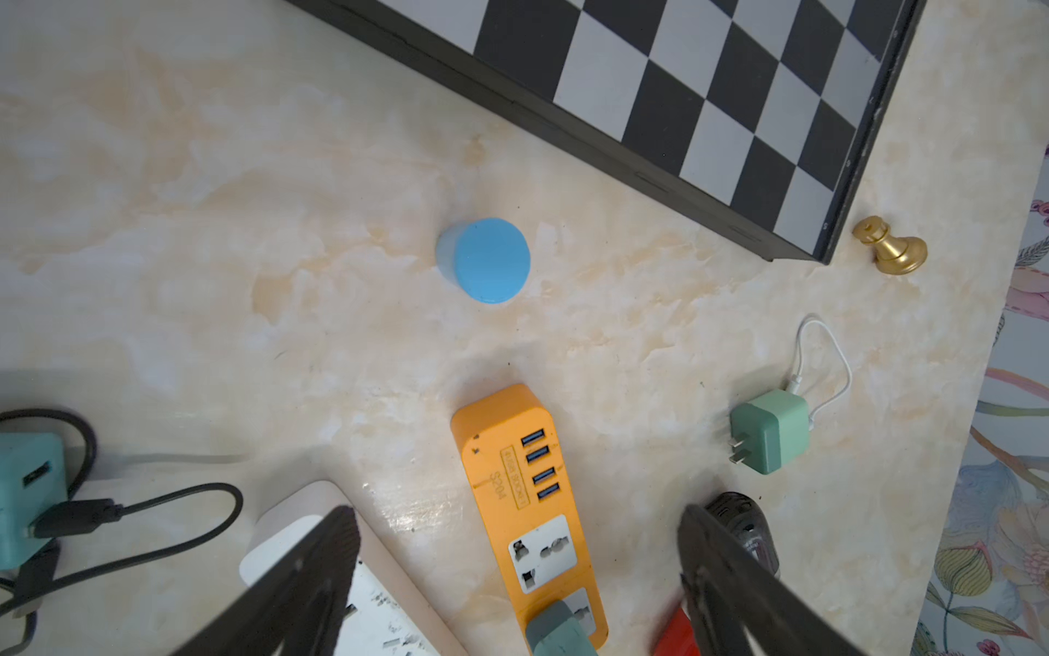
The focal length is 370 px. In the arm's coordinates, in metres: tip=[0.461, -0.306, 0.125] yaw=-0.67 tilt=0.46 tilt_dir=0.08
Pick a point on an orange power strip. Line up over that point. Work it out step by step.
Orange power strip: at (504, 431)
Where the gripper would land: (449, 387)
Offset right in the picture ≈ 0.021 m
Offset up in the picture ≈ -0.014 m
Picture right, in the arm's axes = (cos(yaw), sin(yaw)) = (cos(-0.67), sin(-0.67)) = (0.784, -0.621)
Picture up, in the arm's axes = (-sin(yaw), cos(yaw)) = (0.621, 0.784)
Move = offset right * picture right + offset up * picture up = 0.021 * (0.784, -0.621) + (-0.014) * (0.621, 0.784) = (0.008, -0.024) m
New position = tip + move = (0.461, -0.306) + (0.008, -0.024) = (0.469, -0.330) m
Distance to move = sqrt(0.008^2 + (-0.024)^2) = 0.025 m
Lined up before the move (within 0.02 m)? 0.025 >= 0.02, so no
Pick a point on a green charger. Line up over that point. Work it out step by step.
Green charger: at (770, 420)
Where the gripper would land: (449, 387)
Offset right in the picture ≈ 0.211 m
Offset up in the picture ≈ -0.038 m
Picture right, in the arm's axes = (cos(yaw), sin(yaw)) = (cos(-0.67), sin(-0.67)) = (0.784, -0.621)
Picture up, in the arm's axes = (-sin(yaw), cos(yaw)) = (0.621, 0.784)
Move = offset right * picture right + offset up * picture up = 0.211 * (0.784, -0.621) + (-0.038) * (0.621, 0.784) = (0.142, -0.161) m
New position = tip + move = (0.461, -0.306) + (0.142, -0.161) = (0.603, -0.467) m
Distance to move = sqrt(0.142^2 + (-0.161)^2) = 0.215 m
Lined up before the move (within 0.02 m)? 0.215 >= 0.02, so no
